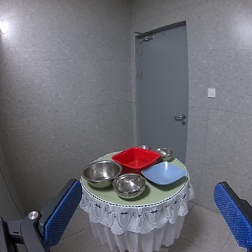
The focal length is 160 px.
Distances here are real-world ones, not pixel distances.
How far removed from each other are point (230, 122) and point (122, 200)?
3.822 ft

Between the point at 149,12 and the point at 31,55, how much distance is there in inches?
58.87

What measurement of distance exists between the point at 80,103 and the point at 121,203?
1417mm

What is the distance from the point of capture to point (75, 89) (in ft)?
5.62

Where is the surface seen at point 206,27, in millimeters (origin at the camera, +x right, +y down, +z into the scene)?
(731, -969, 1160)

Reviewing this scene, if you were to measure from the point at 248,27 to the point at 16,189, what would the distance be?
2.82 m

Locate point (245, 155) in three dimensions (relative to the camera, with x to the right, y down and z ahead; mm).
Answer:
(1056, 260, 1093)

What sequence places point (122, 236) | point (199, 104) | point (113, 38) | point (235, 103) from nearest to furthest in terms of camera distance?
point (122, 236) → point (235, 103) → point (199, 104) → point (113, 38)

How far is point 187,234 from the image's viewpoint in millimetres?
1167

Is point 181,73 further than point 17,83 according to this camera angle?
Yes

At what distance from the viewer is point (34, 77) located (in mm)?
1395

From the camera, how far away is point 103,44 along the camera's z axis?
1.79m

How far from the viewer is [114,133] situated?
2149 millimetres

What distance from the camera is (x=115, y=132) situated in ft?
7.08

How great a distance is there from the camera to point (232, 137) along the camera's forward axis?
1.19 metres

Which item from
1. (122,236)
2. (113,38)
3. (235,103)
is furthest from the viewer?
(113,38)

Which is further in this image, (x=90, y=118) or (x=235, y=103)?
(x=90, y=118)

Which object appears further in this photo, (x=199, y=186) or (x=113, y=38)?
(x=113, y=38)

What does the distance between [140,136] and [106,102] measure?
0.74m

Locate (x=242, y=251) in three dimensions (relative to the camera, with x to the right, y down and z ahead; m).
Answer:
(0.984, 1.120, 0.760)

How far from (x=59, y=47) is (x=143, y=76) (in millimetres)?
1157

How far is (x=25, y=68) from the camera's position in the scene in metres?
1.31

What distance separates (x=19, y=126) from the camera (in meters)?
1.38
